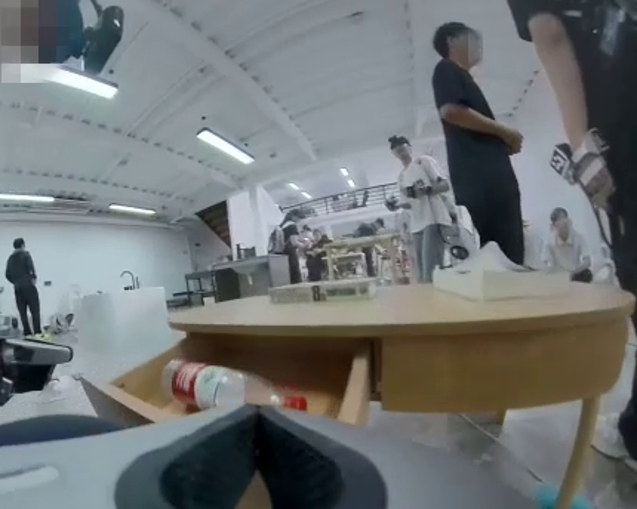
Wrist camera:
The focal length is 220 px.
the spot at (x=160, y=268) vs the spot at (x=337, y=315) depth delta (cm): 467
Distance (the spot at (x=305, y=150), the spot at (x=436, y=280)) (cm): 402
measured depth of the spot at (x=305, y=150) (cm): 404
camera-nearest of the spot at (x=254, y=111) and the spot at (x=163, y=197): spot at (x=254, y=111)
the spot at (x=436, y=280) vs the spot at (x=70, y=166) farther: spot at (x=70, y=166)
